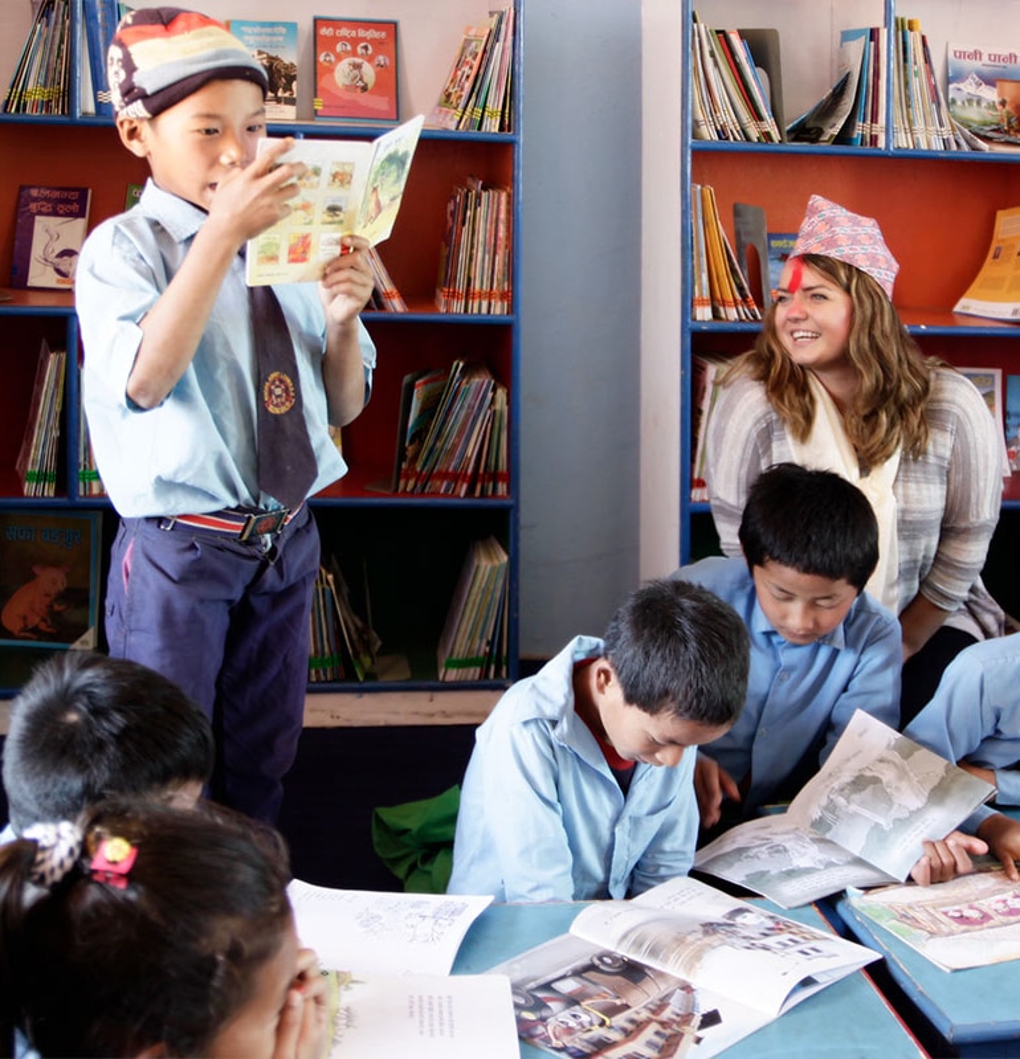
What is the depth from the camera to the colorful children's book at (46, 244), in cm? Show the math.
Edge pixels: (50, 187), (50, 289)
Actual span across the view ~ 26.7 cm
Apparent span = 289 - 187 = 102 px
Focal length ~ 1260 px
Distance from the camera = focal length * actual span / apparent span = 1260 * 26.7 / 102 = 329.8 cm
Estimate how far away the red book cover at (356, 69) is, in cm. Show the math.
Edge pixels: (356, 19), (356, 120)
Actual span across the view ~ 26.1 cm
Apparent span = 120 - 19 = 101 px
Distance from the camera = focal length * actual span / apparent span = 1260 * 26.1 / 101 = 325.6 cm
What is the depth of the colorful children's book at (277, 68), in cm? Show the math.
Edge pixels: (269, 21), (269, 120)
Actual span across the view ~ 25.4 cm
Apparent span = 120 - 21 = 99 px
Distance from the camera = focal length * actual span / apparent span = 1260 * 25.4 / 99 = 323.3 cm
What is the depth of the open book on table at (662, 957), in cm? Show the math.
Edge pixels: (518, 1037), (836, 935)
Actual span across the view ~ 32.3 cm
Apparent span = sqrt((836 - 518)**2 + (1037 - 935)**2) = 334 px
Distance from the camera = focal length * actual span / apparent span = 1260 * 32.3 / 334 = 121.9 cm
